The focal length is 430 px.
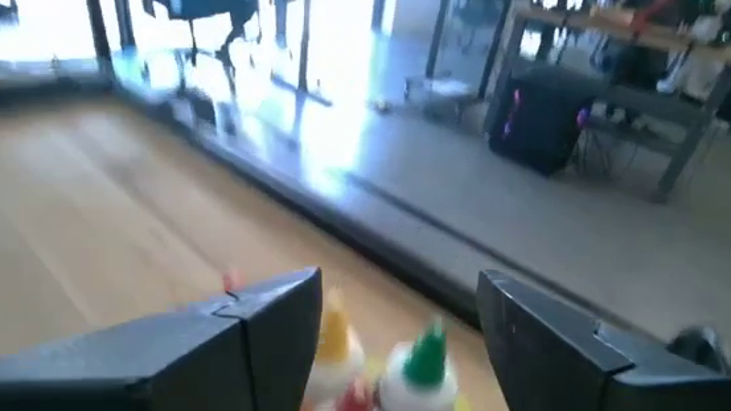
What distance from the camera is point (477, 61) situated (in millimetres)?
3716

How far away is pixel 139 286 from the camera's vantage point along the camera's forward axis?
30.5 centimetres

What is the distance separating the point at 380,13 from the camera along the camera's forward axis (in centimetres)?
451.9

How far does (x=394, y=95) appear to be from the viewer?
350.1cm

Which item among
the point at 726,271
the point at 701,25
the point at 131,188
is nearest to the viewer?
the point at 131,188

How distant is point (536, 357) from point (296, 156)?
2345mm

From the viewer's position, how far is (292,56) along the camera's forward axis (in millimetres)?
3553

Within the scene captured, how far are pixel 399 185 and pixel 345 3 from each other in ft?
9.778

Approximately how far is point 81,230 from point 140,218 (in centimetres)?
4.5

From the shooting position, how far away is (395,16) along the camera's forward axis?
14.810 feet

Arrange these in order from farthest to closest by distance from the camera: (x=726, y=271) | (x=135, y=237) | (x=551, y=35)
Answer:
(x=551, y=35)
(x=726, y=271)
(x=135, y=237)

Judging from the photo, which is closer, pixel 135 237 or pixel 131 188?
pixel 135 237

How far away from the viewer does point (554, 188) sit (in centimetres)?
248.9

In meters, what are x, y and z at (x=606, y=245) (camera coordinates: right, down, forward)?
(1.155, 0.191, 2.040)

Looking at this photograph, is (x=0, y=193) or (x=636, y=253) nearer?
(x=0, y=193)

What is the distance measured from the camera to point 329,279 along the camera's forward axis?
0.340 meters

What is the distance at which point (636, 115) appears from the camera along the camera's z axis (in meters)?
2.609

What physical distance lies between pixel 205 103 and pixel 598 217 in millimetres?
2247

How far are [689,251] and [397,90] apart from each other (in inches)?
93.01

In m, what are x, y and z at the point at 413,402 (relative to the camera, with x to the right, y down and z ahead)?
(0.017, 0.071, 0.152)

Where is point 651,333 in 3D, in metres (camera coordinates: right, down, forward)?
(1.059, 0.475, 1.565)

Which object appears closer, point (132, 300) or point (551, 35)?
point (132, 300)

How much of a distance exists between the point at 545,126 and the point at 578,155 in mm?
459
